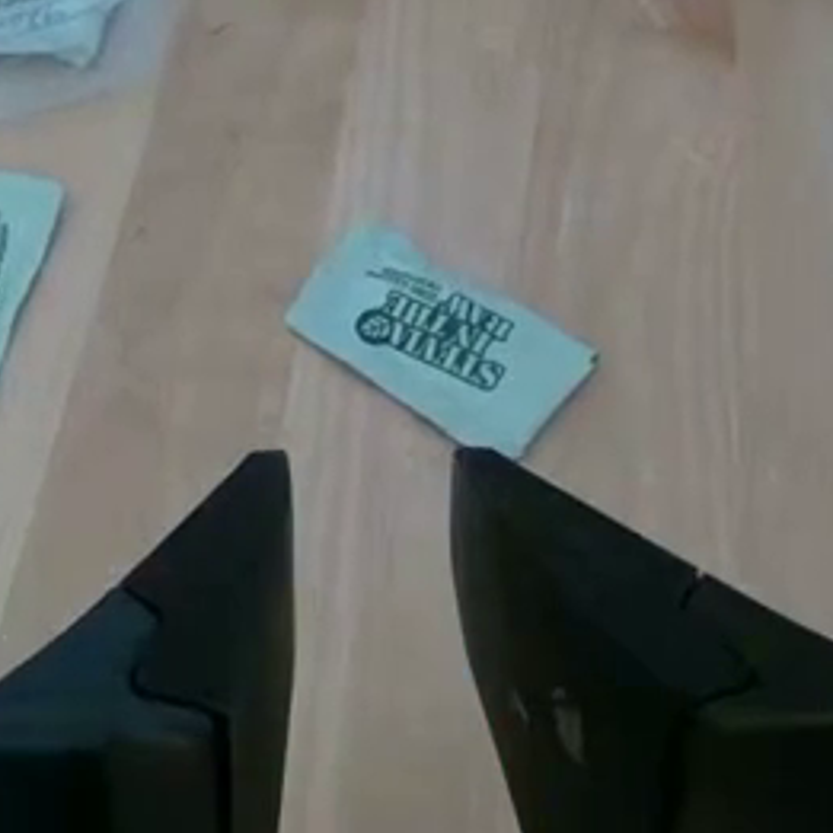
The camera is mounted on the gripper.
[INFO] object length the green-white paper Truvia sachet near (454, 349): 2 inches
